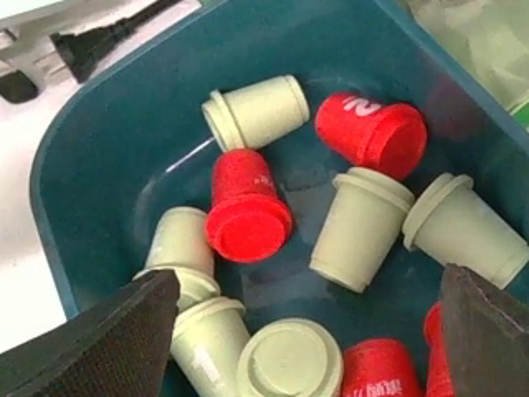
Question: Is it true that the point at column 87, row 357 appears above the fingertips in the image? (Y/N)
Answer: N.

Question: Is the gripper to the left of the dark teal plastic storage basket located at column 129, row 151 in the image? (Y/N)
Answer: N.

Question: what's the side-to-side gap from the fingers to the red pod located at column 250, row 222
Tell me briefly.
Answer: 19 millimeters left, roughly.

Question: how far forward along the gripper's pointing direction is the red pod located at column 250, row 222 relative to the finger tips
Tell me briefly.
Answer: Looks like 88 millimeters.

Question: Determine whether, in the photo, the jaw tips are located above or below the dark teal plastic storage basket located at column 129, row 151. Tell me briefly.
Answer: The jaw tips appear below the dark teal plastic storage basket located at column 129, row 151 in the photo.

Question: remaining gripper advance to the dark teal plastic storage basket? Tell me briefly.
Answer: That'd be 137 millimeters.

